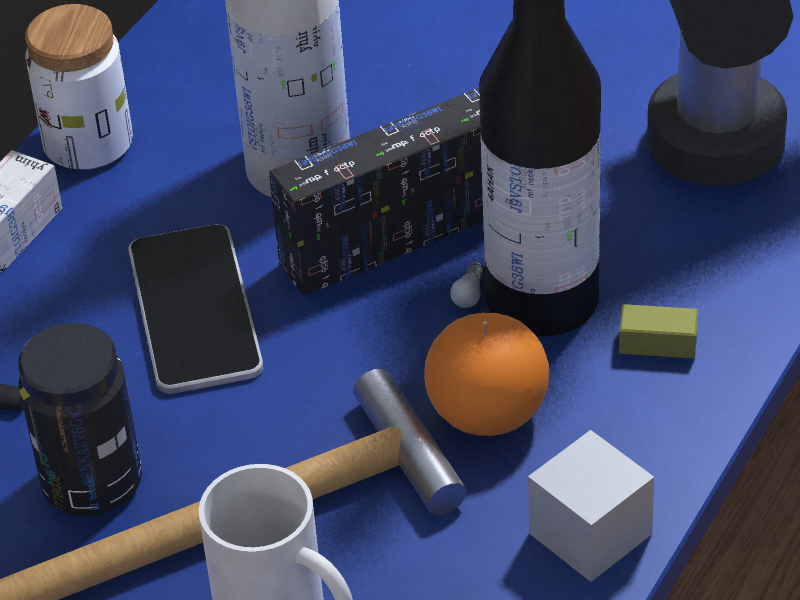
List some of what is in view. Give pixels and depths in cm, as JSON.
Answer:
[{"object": "bulb", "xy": [468, 286], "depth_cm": 170.3}, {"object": "jar", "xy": [79, 419], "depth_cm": 153.3}]

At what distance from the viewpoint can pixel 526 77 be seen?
1553 millimetres

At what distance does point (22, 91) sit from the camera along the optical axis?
2.415m

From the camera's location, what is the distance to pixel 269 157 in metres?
1.775

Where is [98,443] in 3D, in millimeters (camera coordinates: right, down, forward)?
(-183, 87, 1553)

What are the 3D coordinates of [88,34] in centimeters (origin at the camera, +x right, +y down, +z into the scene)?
(-21.6, -18.4, 177.1)

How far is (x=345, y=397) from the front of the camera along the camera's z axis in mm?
1664

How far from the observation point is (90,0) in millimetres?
2473

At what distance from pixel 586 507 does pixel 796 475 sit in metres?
1.024

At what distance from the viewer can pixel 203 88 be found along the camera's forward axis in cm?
189.1

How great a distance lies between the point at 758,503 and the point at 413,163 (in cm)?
89.5

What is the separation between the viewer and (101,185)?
182.1 cm

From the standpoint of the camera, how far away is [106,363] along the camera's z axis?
1.533m

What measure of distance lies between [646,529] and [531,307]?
0.189 meters

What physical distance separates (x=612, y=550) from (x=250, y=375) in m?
0.281

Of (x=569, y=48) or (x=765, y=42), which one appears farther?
(x=765, y=42)

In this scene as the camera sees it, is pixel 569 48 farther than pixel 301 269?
No

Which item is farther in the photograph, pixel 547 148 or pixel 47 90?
pixel 47 90
